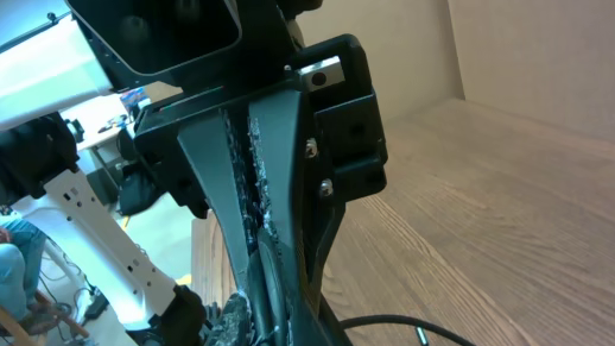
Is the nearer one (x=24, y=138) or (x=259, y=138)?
(x=259, y=138)

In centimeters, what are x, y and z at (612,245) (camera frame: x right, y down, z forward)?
(39.1, 9.3, 52.0)

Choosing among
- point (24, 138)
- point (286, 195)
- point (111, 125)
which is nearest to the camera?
point (286, 195)

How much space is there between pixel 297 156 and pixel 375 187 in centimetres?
6.1

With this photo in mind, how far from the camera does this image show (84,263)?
40.8 cm

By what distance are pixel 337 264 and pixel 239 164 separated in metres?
0.566

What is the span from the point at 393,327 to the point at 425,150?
0.482 meters

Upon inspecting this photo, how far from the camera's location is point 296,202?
0.381ft

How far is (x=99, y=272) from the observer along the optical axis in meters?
0.415

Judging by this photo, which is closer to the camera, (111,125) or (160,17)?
(160,17)

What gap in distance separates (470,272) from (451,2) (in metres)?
0.696

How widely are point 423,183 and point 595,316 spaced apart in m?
0.378

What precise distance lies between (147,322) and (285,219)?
0.402m

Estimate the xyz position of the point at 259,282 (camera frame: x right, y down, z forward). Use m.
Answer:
(-0.012, 0.026, 0.093)

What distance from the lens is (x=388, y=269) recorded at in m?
0.615

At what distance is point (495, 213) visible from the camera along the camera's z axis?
645 mm

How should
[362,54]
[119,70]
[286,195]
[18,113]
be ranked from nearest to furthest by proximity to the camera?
[286,195] < [362,54] < [119,70] < [18,113]

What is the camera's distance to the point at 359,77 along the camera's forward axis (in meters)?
0.156

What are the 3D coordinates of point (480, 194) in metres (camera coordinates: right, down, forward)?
(0.302, 0.038, 0.697)

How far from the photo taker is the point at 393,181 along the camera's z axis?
835 mm

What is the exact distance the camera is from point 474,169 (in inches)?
30.37

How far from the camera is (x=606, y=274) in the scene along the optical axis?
0.487 m

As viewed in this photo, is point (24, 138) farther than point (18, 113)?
Yes
